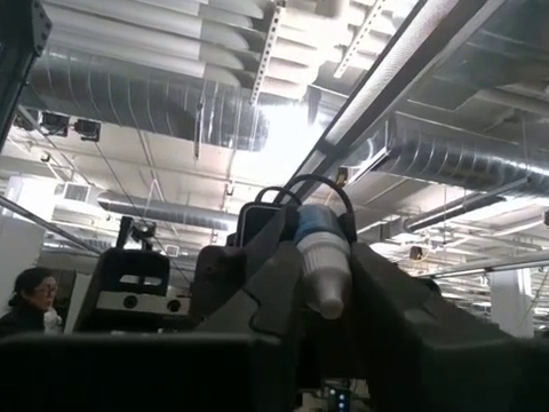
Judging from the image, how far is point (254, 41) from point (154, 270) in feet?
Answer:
They're about 6.9 ft apart.
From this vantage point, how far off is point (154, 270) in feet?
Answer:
The camera is 0.7 ft from point (154, 270).
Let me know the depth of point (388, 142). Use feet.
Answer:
Depth: 7.7 ft.
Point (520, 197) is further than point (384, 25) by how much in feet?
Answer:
Point (520, 197) is 2.5 ft farther back.
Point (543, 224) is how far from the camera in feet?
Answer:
Roughly 12.1 ft from the viewpoint.
